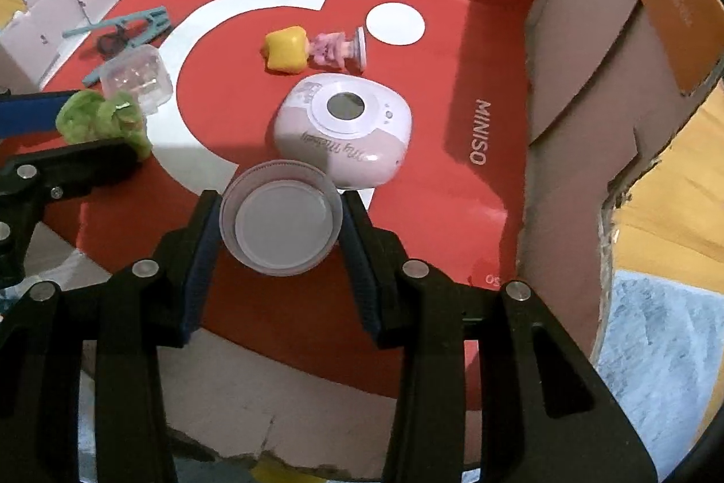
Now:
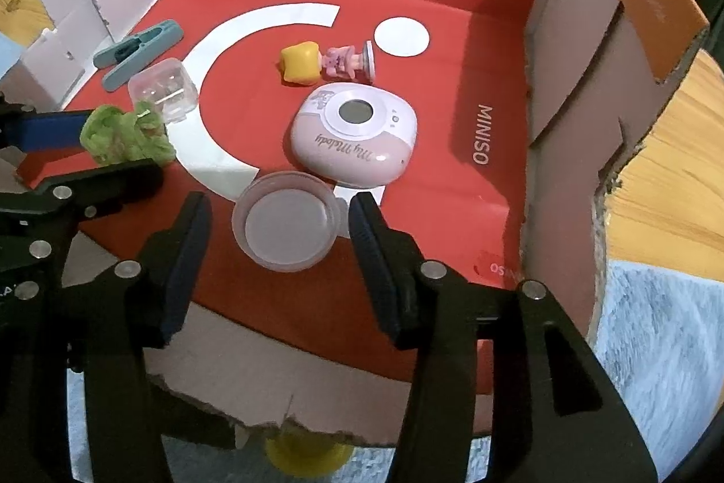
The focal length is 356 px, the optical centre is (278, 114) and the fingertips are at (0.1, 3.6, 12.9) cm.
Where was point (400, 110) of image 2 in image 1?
[394, 105]
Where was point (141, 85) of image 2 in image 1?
[115, 72]
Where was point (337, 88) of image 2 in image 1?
[325, 80]
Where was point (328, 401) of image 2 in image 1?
[312, 425]
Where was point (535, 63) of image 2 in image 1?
[537, 57]
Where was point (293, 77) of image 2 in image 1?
[278, 65]
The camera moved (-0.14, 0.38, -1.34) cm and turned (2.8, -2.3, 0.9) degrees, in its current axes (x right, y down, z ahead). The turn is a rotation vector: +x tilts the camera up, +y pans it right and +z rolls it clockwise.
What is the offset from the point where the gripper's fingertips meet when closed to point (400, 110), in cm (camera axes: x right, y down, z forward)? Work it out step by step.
In image 1: (394, 105)
Lens distortion: too large to triangulate
Depth by eye ≈ 14.1 cm
Right of the camera ≈ 5.1 cm
Down from the camera ≈ -0.1 cm
Offset = (right, down, depth) − fingertips = (5.1, -0.1, 14.1) − (0.1, 3.6, 12.9) = (5.0, -3.7, 1.2) cm
Would the fingertips close on that exact spot? no
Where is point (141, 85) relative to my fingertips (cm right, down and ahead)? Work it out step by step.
In image 1: (115, 72)
Lens distortion: small
With the camera's turn undone = (115, 72) rotated by (-2.8, 2.3, -0.9) degrees = (132, 93)
Shift in x = 132 − 141 = -9 px, too small to triangulate
Depth by eye ≈ 17.7 cm
Right of the camera ≈ -7.2 cm
Down from the camera ≈ -1.5 cm
Offset = (right, down, depth) − fingertips = (-7.2, -1.5, 17.7) − (0.1, 3.6, 12.9) = (-7.3, -5.1, 4.8) cm
Would the fingertips close on that exact spot? no
